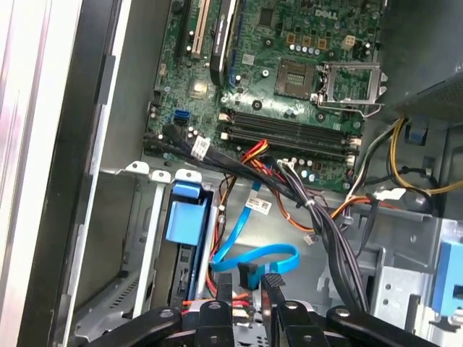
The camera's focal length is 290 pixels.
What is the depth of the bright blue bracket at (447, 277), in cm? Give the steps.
Physical size ~ 4.5 cm
Opposite edges: (447, 241), (447, 316)
Size in the image = 316 - 241 = 75 px
Distance from the camera = focal length * physical size / size in the image = 290 * 4.5 / 75 = 17.4 cm
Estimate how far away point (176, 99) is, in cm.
32.8
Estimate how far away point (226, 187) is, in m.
0.287
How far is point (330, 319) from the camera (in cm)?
10.6
